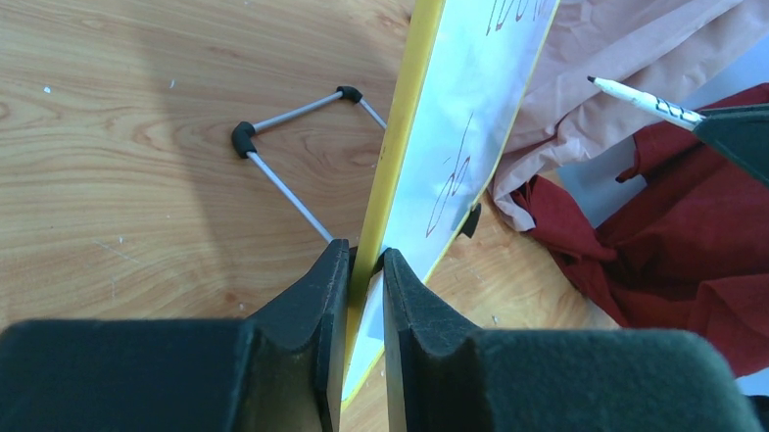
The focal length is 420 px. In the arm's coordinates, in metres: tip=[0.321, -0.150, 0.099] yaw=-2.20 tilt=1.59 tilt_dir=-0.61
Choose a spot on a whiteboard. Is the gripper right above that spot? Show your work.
Whiteboard: pixel (456, 52)
Spot straight below the gripper: (365, 253)
Offset right in the picture ≈ -0.020 m, ignoring height (the point only appears right of the landing spot because of the viewpoint)
Offset up in the picture ≈ 0.029 m
Picture right, in the arm's axes = (cos(yaw), sin(yaw)) = (cos(-2.20), sin(-2.20)) = (-0.589, -0.808)
Picture up, in the arm's axes = (-sin(yaw), cos(yaw)) = (0.808, -0.589)
Move = offset right * picture right + offset up * picture up = -0.020 * (-0.589, -0.808) + 0.029 * (0.808, -0.589) = (0.035, -0.001) m
Target = tip + move = (0.321, -0.150) + (0.035, -0.001) = (0.356, -0.151) m
Length of the move = sqrt(0.035^2 + (-0.001)^2) = 0.035 m
Lined up (within 0.02 m)? 0.035 >= 0.02, so no
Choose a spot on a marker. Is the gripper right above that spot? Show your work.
Marker: pixel (679, 116)
Spot straight below the gripper: (365, 253)
Offset right in the picture ≈ 0.160 m
Offset up in the picture ≈ 0.123 m
Picture right, in the arm's axes = (cos(yaw), sin(yaw)) = (cos(-2.20), sin(-2.20)) = (-0.589, -0.808)
Picture up, in the arm's axes = (-sin(yaw), cos(yaw)) = (0.808, -0.589)
Move = offset right * picture right + offset up * picture up = 0.160 * (-0.589, -0.808) + 0.123 * (0.808, -0.589) = (0.005, -0.202) m
Target = tip + move = (0.321, -0.150) + (0.005, -0.202) = (0.326, -0.352) m
Length of the move = sqrt(0.005^2 + (-0.202)^2) = 0.202 m
Lined up (within 0.02 m)? 0.202 >= 0.02, so no
